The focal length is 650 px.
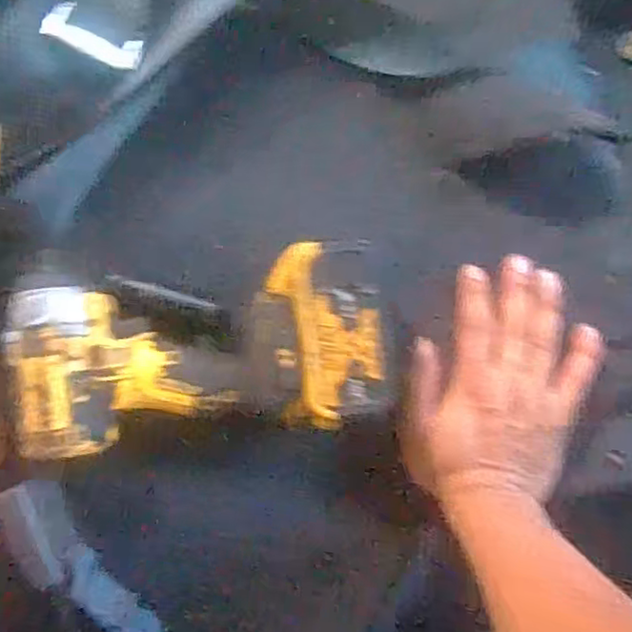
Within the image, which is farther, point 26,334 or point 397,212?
point 397,212

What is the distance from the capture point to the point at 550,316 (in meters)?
0.458

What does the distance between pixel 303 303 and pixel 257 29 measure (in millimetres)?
201

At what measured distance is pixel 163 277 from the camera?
0.454m

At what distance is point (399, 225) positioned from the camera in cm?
47.3

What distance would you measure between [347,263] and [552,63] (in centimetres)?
18.1

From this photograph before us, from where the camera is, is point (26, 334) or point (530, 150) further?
point (530, 150)

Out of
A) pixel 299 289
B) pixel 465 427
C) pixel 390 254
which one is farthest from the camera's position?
pixel 390 254

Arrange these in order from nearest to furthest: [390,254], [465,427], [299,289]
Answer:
[299,289], [465,427], [390,254]

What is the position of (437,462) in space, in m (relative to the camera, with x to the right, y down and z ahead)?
(0.074, 0.094, 0.429)

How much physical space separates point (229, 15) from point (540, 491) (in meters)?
0.376

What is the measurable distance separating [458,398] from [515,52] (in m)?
0.226

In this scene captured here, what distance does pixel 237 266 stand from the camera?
1.543ft

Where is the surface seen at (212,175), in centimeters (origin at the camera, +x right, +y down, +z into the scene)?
(-7.4, -9.8, 46.0)

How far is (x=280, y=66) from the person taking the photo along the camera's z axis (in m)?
0.461

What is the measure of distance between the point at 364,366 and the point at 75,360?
0.597 feet

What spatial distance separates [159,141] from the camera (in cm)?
44.2

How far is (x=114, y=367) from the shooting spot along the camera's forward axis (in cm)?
41.2

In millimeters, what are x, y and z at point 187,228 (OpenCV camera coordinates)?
(-92, -62, 458)

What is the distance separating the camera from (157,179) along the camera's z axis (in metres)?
0.446

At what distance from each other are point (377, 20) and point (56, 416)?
1.103 ft

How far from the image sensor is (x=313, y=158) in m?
0.472

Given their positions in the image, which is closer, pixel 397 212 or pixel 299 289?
pixel 299 289
